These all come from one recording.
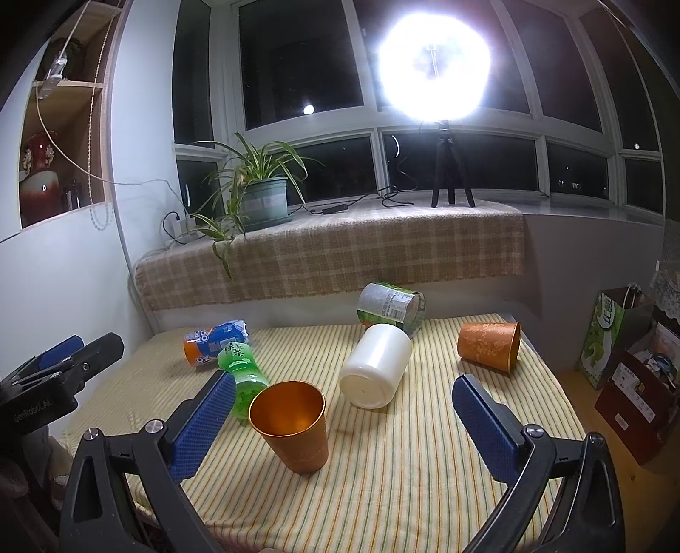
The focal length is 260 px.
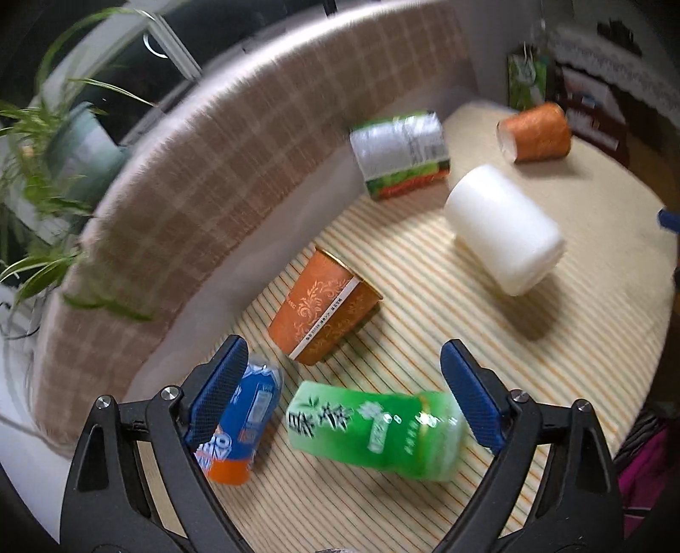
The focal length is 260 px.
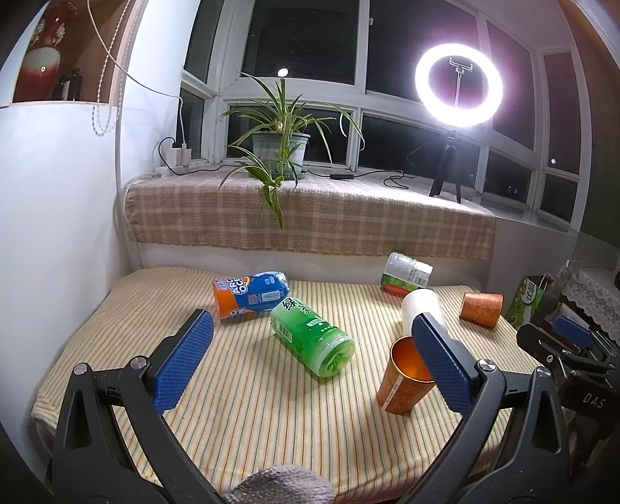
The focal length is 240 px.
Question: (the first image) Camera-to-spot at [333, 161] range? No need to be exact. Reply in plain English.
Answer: Approximately 106 cm.

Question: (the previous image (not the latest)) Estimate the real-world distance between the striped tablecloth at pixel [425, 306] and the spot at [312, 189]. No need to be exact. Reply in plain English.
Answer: Looks like 17 cm.

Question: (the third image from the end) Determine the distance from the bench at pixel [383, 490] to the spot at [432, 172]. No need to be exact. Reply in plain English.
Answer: It comes to 116 cm.

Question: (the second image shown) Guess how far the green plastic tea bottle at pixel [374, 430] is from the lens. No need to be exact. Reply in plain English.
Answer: Around 13 cm.

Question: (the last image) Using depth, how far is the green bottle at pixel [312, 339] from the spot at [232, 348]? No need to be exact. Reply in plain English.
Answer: Best guess: 12 cm.

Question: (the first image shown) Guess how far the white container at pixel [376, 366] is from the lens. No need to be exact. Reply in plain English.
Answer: Approximately 28 cm.

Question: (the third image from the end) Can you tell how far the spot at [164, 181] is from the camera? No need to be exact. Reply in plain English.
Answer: Roughly 66 cm from the viewpoint.

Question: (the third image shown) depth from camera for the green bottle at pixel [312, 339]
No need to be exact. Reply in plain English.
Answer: The depth is 26 cm.

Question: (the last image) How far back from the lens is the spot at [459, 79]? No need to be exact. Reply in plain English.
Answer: Looks like 44 cm.

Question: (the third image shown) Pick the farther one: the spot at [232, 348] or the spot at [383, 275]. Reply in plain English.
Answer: The spot at [383, 275] is deeper.

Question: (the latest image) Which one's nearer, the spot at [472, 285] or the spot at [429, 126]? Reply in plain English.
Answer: The spot at [472, 285] is in front.

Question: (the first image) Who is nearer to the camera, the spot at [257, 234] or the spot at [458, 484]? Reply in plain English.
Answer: That's the spot at [458, 484].

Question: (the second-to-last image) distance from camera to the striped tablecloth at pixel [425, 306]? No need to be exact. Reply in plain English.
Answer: I'd estimate 22 cm.

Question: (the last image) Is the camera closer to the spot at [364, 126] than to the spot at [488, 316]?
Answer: nope

